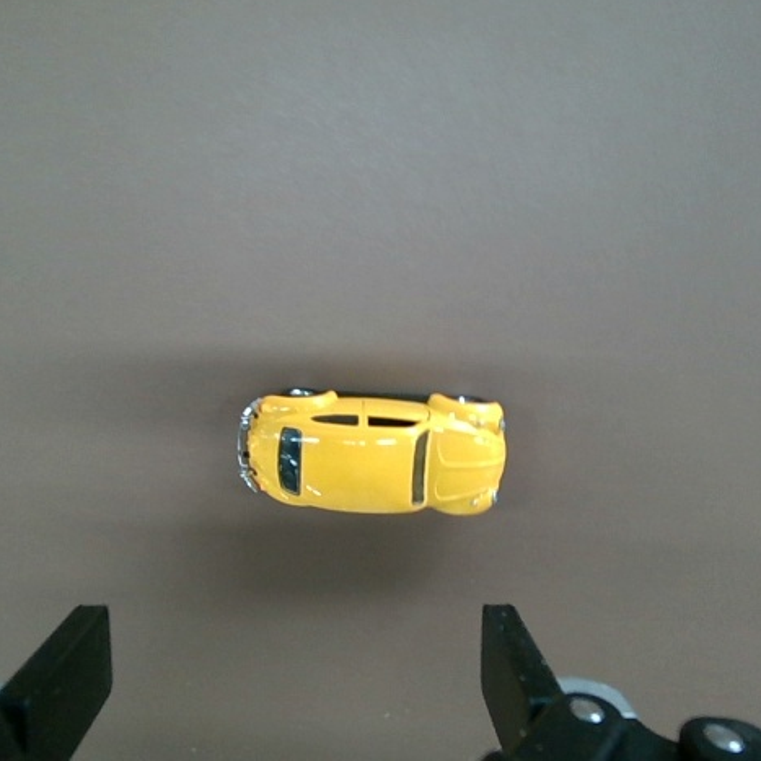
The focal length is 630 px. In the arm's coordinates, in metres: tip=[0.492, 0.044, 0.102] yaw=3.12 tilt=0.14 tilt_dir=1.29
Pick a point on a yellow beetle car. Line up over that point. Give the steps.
Yellow beetle car: at (323, 450)
Where the gripper would land: (317, 493)
Error right in the picture ≈ 0.003 m
Error up in the picture ≈ 0.016 m
Picture right, in the arm's axes = (cos(yaw), sin(yaw)) = (cos(3.12), sin(3.12)) = (-1.000, 0.022)
Picture up, in the arm's axes = (-sin(yaw), cos(yaw)) = (-0.022, -1.000)
Move = error right · picture right + error up · picture up = 0.003 · (-1.000, 0.022) + 0.016 · (-0.022, -1.000) = (-0.003, -0.016) m
Goal = tip + move = (0.492, 0.044) + (-0.003, -0.016) = (0.489, 0.028) m
Distance to move = √((-0.003)² + (-0.016)²) = 0.016 m
Already lined up (within 0.02 m)? 0.016 < 0.02, so yes
